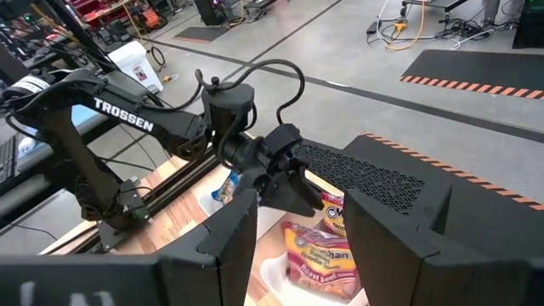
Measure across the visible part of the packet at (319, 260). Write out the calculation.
Actual span ≈ 9.1 cm
Opposite edges: (311, 288), (328, 232)
Span in pixels = √((328 − 311)² + (288 − 232)²) = 59 px
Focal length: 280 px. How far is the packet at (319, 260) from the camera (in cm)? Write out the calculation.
Depth = focal length × actual span ÷ span in pixels = 280 × 9.1 ÷ 59 = 43.2 cm
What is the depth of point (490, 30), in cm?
223.3
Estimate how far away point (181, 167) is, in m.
0.784
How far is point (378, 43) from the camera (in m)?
2.661
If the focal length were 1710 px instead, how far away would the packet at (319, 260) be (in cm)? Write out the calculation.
Depth = focal length × actual span ÷ span in pixels = 1710 × 9.1 ÷ 59 = 263.7 cm
